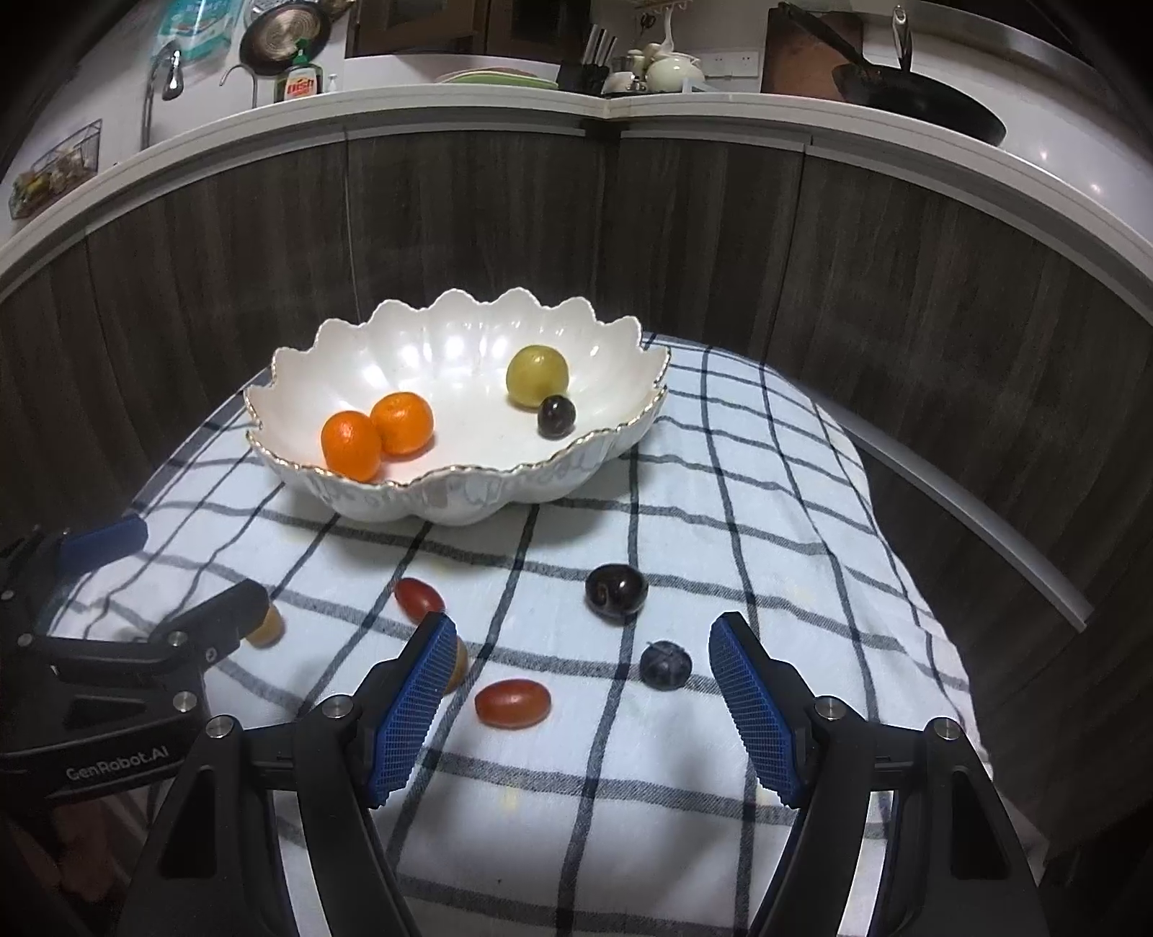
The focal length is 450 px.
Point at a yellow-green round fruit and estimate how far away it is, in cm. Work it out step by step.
Location: (538, 372)
Opposite edges: (507, 390), (564, 359)
Size in pixels = sqrt((564 - 507)^2 + (390 - 359)^2) = 65 px
True size: about 4.7 cm
Distance = focal length * true size / size in pixels = 450 * 4.7 / 65 = 32.5 cm
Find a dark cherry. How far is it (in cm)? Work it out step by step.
Location: (614, 590)
Opposite edges: (585, 591), (647, 591)
Size in pixels = 647 - 585 = 62 px
True size: about 2.8 cm
Distance = focal length * true size / size in pixels = 450 * 2.8 / 62 = 20.3 cm
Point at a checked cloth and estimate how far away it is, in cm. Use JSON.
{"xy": [626, 814], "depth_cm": 12.9}
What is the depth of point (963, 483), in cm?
37.8
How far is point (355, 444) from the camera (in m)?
0.23
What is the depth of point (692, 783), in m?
0.14
